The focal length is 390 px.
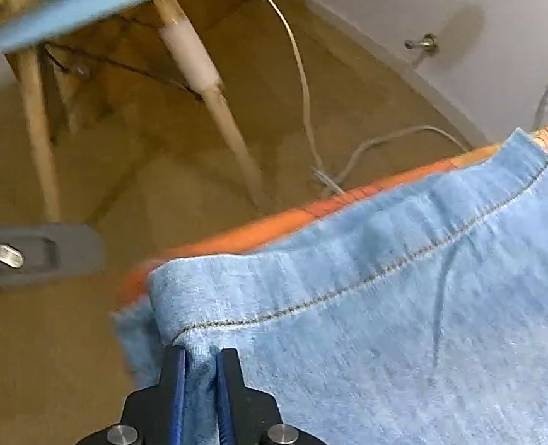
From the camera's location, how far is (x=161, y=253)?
0.60 m

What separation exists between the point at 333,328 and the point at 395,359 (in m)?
0.03

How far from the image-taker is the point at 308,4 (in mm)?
1157

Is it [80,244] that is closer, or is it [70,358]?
[80,244]

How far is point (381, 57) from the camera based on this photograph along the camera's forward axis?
92.7 cm

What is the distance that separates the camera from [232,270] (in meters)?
0.15

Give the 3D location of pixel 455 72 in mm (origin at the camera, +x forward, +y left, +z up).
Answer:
(715, -393, 317)

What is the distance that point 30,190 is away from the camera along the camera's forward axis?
2.316ft

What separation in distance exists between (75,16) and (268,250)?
0.30m

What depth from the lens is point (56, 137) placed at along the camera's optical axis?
0.82 m

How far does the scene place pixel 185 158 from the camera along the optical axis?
0.73 metres

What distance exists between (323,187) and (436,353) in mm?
551

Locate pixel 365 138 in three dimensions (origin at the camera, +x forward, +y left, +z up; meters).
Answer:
(0.745, -0.183, 0.166)

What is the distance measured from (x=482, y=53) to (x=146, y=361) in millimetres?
773

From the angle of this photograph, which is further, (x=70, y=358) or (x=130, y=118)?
(x=130, y=118)

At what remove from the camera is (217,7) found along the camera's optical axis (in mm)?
1121

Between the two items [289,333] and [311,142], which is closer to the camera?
[289,333]

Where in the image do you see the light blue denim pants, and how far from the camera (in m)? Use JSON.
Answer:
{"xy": [444, 367], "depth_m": 0.122}
